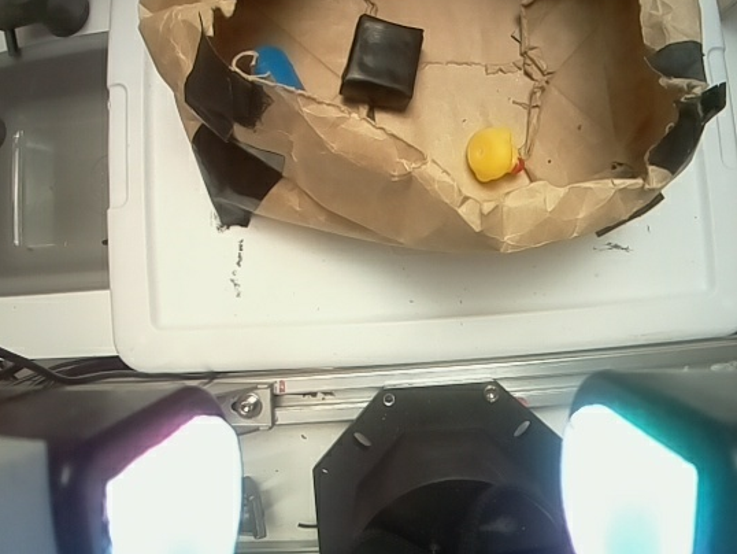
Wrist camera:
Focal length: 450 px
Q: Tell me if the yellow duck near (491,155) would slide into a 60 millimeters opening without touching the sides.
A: yes
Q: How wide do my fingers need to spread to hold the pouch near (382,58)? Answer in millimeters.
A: approx. 44 millimeters
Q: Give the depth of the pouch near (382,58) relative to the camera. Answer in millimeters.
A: approx. 280 millimeters
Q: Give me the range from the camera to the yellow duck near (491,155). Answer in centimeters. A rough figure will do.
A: approx. 28 centimeters
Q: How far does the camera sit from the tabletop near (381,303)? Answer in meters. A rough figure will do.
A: approx. 0.30 meters
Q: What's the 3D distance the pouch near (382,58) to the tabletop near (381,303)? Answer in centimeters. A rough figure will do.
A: approx. 16 centimeters
